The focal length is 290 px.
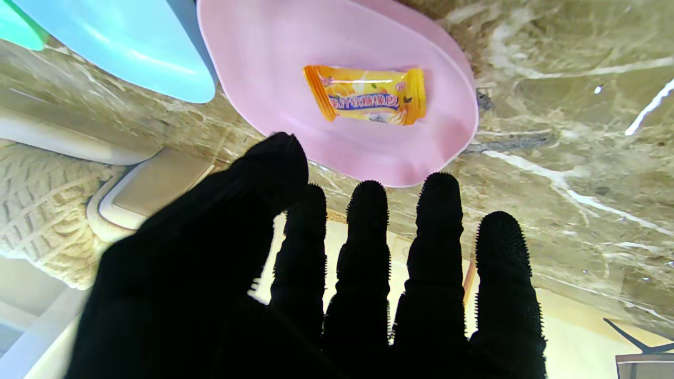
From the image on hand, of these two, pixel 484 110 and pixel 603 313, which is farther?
pixel 603 313

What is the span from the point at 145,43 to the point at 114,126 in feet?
1.067

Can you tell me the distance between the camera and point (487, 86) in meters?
0.137

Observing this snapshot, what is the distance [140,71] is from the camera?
20.6 cm

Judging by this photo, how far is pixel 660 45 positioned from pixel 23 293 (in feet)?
1.798

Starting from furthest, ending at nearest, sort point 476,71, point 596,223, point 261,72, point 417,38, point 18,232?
point 18,232
point 596,223
point 261,72
point 476,71
point 417,38

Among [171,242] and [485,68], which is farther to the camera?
[485,68]

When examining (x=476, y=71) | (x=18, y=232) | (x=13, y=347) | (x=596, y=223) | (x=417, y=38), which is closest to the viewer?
(x=417, y=38)

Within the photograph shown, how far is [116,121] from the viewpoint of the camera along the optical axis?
1.303 ft

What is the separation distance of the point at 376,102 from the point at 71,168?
459mm

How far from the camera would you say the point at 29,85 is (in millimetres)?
383

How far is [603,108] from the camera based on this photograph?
4.87 inches

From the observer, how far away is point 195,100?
0.215m

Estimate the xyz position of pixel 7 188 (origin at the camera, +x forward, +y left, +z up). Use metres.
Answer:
(0.367, 0.435, 0.008)

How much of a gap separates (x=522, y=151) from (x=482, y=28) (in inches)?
3.38

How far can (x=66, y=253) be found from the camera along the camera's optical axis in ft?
1.135

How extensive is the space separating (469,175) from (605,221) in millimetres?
98

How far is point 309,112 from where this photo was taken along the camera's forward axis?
7.59 inches

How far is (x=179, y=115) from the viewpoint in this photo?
30.2 centimetres

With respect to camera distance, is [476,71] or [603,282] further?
[603,282]

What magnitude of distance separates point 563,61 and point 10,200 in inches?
22.43

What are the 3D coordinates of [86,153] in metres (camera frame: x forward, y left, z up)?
(0.408, 0.366, 0.058)

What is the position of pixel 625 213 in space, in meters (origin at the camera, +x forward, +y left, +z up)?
(0.184, -0.185, -0.013)
